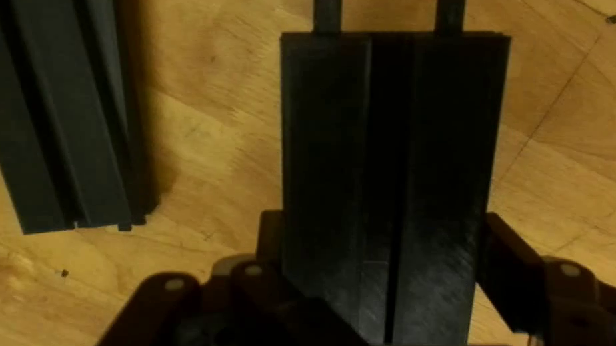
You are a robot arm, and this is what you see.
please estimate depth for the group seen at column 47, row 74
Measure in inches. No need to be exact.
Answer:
10 inches
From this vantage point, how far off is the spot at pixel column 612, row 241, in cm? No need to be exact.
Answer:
32 centimetres
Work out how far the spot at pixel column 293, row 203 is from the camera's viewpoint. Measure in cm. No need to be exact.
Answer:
15 centimetres
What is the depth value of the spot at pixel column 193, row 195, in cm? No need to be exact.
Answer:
32 centimetres
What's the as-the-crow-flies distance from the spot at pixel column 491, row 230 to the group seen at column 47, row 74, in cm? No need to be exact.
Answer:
22 centimetres
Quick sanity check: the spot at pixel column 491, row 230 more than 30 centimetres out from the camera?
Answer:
no
